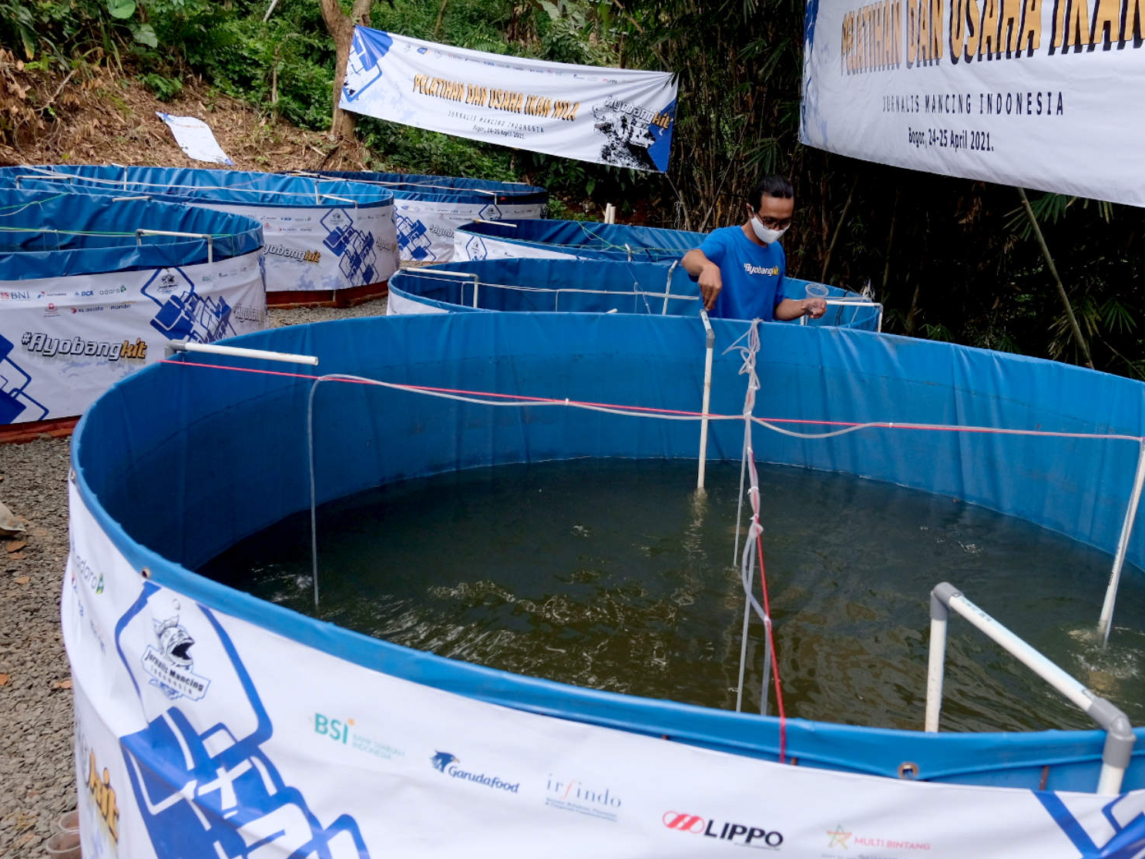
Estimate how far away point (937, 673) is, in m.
2.275
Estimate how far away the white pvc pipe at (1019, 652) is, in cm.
217.2
